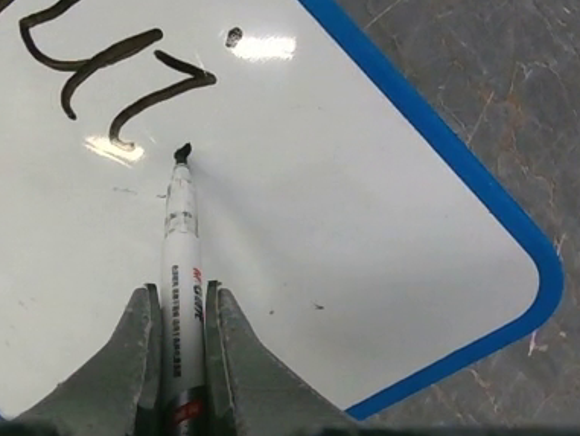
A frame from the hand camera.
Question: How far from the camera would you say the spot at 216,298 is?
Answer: 129mm

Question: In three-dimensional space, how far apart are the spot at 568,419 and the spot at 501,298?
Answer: 237mm

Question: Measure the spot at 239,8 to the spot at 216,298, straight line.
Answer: 78mm

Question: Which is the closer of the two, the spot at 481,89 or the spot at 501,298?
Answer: the spot at 501,298

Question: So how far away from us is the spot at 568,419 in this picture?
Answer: 389mm

